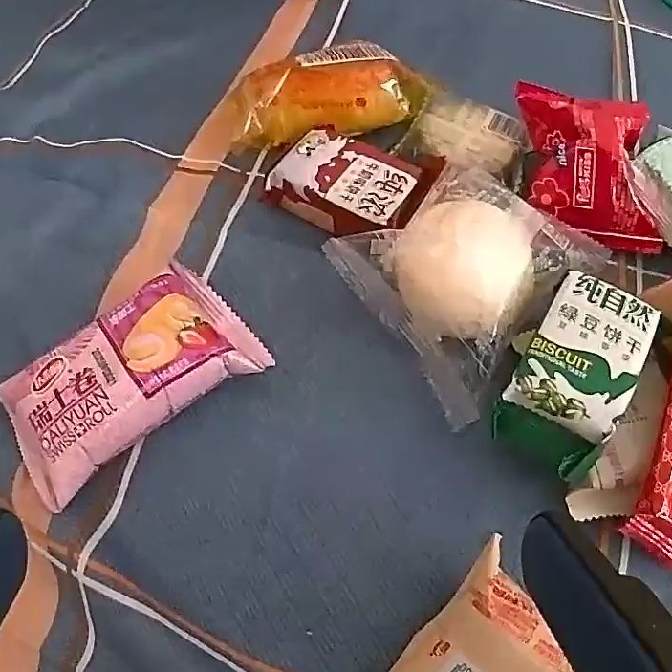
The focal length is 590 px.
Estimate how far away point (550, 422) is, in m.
0.179
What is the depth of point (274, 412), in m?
0.236
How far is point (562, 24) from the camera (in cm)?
32.9
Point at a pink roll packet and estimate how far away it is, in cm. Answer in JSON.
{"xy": [169, 341], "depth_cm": 22.2}
